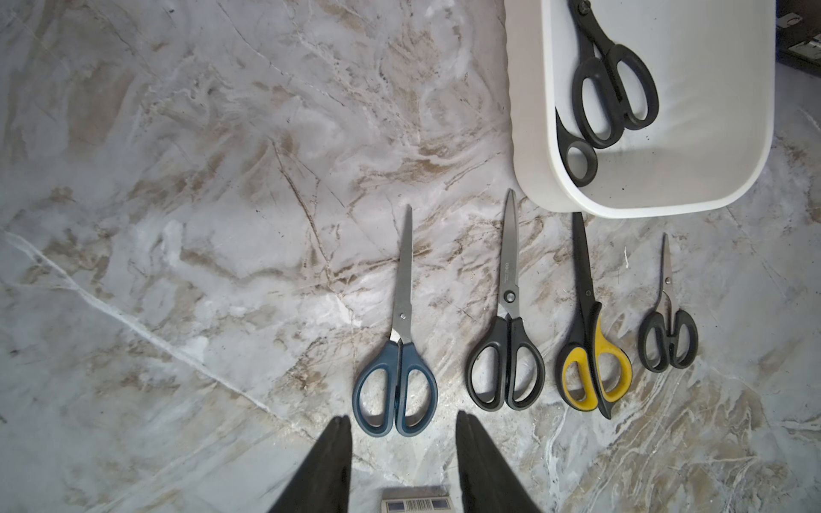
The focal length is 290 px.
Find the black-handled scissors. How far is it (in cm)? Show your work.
Location: (657, 323)
Edges: (663, 235), (668, 365)
Span in the image = √((668 − 663)² + (365 − 235)²) = 130 px
Real span ≈ 11.1 cm
Distance from the camera = focal length × real span / span in the image = 290 × 11.1 / 130 = 24.8 cm
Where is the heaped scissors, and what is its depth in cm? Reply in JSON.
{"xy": [506, 337], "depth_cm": 23.3}
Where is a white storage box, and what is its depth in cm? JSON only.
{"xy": [699, 131], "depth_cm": 22.7}
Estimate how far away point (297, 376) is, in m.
0.22
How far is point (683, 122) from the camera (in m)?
0.24
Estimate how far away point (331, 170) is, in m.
0.21
